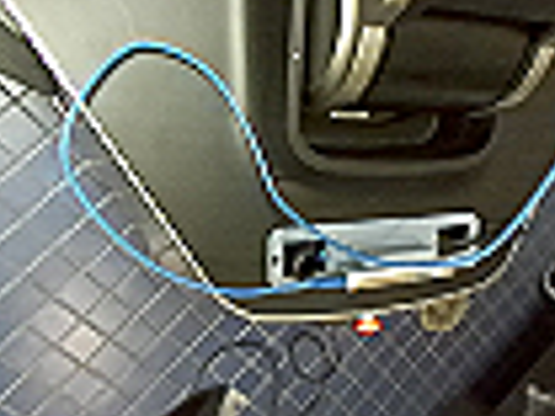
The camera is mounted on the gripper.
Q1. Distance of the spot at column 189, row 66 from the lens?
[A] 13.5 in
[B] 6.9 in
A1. A

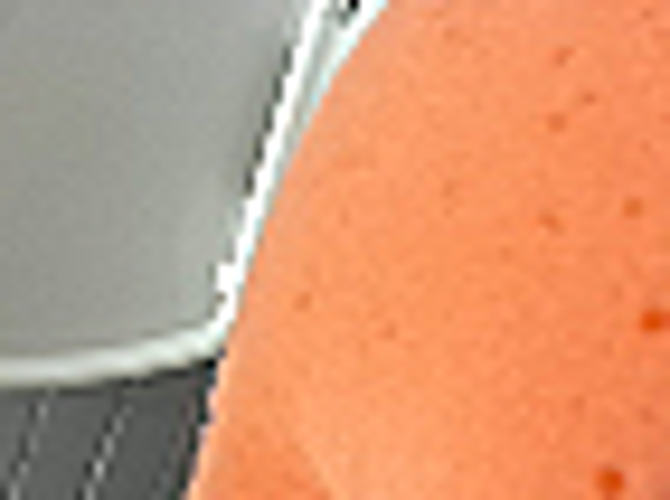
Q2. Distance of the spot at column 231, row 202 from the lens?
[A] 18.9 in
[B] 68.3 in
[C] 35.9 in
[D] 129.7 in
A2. A

